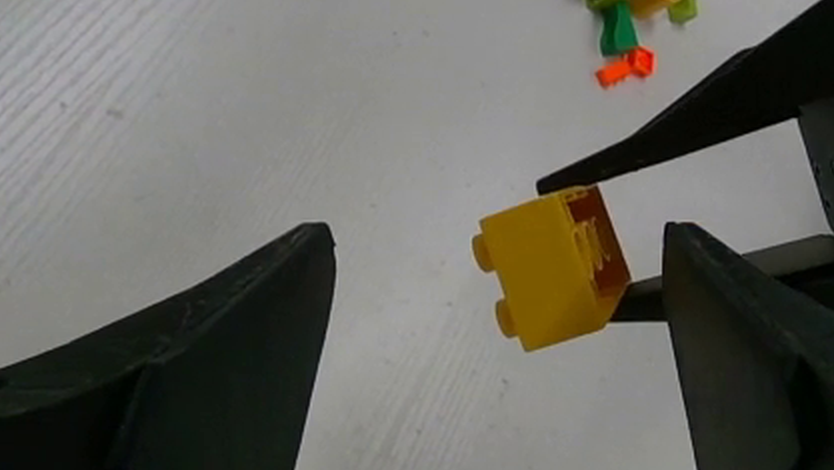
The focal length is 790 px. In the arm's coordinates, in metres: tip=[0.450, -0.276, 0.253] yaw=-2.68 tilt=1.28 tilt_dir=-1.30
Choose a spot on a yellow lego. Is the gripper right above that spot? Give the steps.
Yellow lego: at (551, 247)
Going straight down, the gripper lands at: (218, 342)
Gap right in the picture ≈ 0.023 m
Gap up in the picture ≈ 0.003 m
Picture right, in the arm's axes = (cos(yaw), sin(yaw)) = (cos(-2.68), sin(-2.68)) = (-0.895, -0.445)
Picture up, in the arm's axes = (-sin(yaw), cos(yaw)) = (0.445, -0.895)
Move = gap right * picture right + gap up * picture up = 0.023 * (-0.895, -0.445) + 0.003 * (0.445, -0.895) = (-0.019, -0.013) m
Target = tip + move = (0.450, -0.276) + (-0.019, -0.013) = (0.431, -0.289) m
Length of the move = sqrt((-0.019)^2 + (-0.013)^2) = 0.023 m
Lined up (within 0.02 m)? 0.023 >= 0.02, so no
